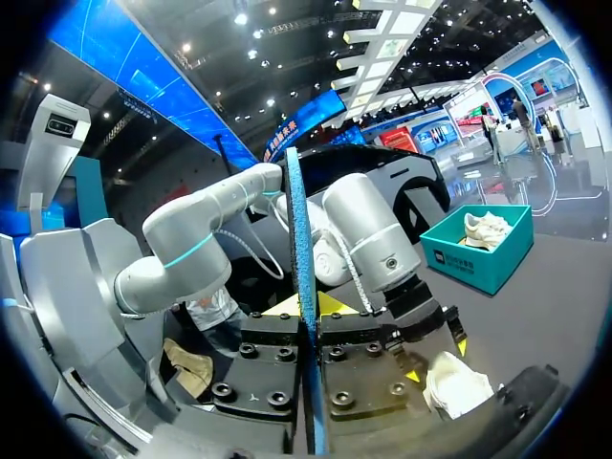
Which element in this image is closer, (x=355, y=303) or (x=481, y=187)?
(x=355, y=303)

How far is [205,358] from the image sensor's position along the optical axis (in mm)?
1259

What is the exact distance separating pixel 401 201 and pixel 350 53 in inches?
208.44

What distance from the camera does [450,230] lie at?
71.3cm

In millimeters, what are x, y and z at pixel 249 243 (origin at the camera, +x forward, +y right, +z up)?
(2643, -825, -312)

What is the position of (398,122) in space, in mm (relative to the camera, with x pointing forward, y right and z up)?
(6273, 3202, 3541)

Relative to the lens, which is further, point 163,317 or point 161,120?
point 161,120

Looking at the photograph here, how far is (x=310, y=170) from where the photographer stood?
2813 millimetres

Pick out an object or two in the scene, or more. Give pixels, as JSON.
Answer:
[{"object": "insole", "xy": [297, 250]}]

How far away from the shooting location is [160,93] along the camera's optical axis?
3.533 metres

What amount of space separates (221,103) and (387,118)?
588.3 cm

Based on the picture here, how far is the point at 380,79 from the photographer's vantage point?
5.693m

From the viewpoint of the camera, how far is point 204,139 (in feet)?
18.893

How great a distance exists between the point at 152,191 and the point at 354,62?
8068 mm

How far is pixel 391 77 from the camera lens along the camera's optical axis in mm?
5716

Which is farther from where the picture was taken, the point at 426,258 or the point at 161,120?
the point at 161,120

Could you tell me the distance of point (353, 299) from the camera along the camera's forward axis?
79.4 centimetres

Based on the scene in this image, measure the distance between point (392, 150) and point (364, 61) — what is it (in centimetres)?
467.9
